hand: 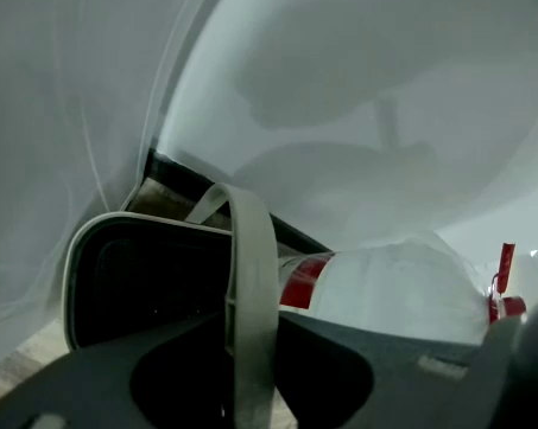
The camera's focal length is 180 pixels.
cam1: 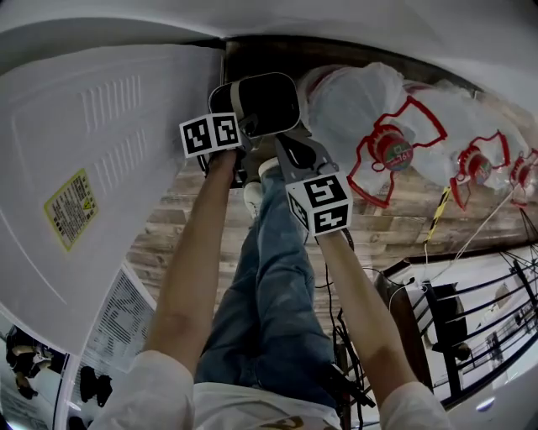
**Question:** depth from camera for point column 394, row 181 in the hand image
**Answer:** 243 mm

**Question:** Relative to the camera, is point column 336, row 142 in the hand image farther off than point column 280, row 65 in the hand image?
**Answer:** yes

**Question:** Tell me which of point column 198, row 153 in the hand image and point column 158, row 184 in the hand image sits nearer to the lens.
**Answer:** point column 198, row 153 in the hand image

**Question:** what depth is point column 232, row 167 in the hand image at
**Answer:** 261 mm

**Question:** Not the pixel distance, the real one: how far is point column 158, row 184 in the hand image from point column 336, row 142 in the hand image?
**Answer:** 284 mm

